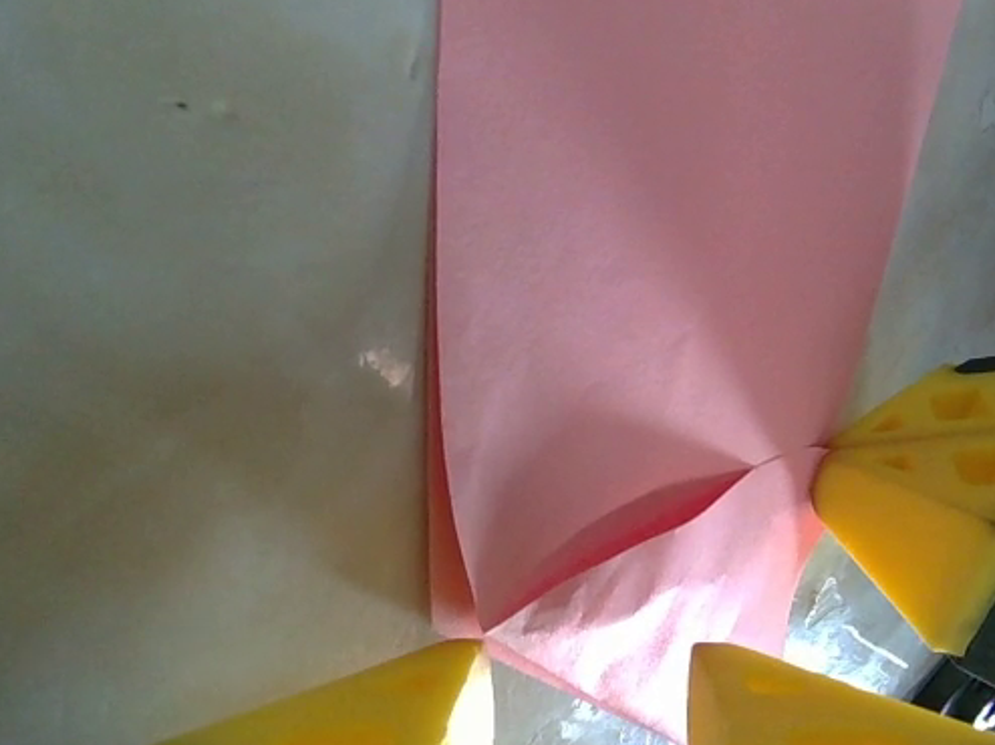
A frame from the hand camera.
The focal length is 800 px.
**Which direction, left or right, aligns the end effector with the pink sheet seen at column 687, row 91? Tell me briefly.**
My answer: right.

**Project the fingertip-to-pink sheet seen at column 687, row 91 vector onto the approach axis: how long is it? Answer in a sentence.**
It's 0.030 m.

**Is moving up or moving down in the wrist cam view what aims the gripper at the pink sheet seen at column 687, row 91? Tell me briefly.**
Up, in its own frame.

